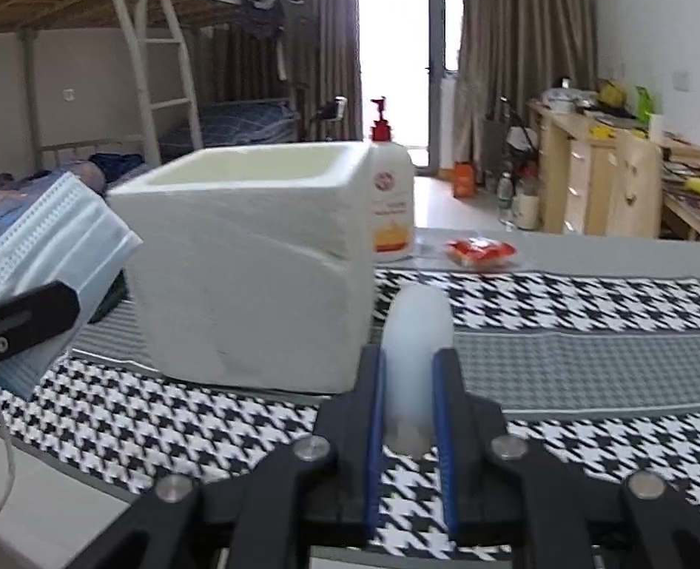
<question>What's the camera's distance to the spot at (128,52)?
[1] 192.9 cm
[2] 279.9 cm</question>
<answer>2</answer>
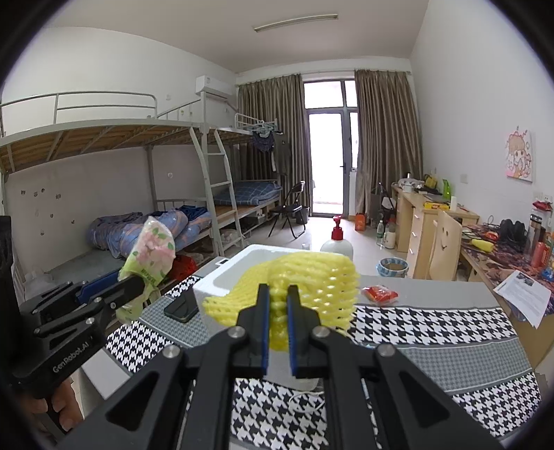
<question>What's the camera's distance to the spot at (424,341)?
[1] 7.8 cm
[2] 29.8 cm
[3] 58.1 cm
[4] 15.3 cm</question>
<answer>2</answer>
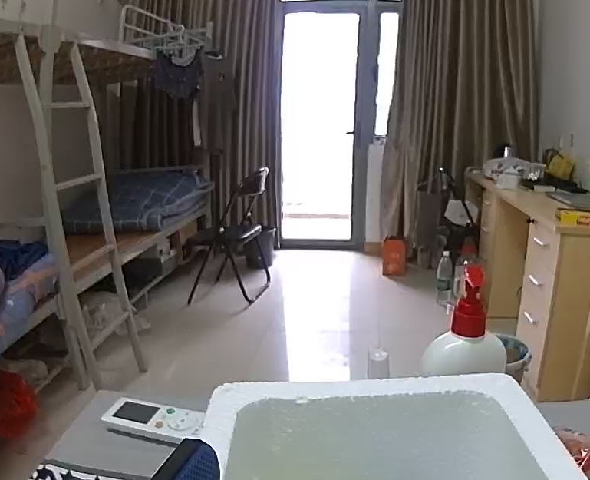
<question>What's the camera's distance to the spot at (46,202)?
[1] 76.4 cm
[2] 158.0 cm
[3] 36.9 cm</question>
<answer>2</answer>
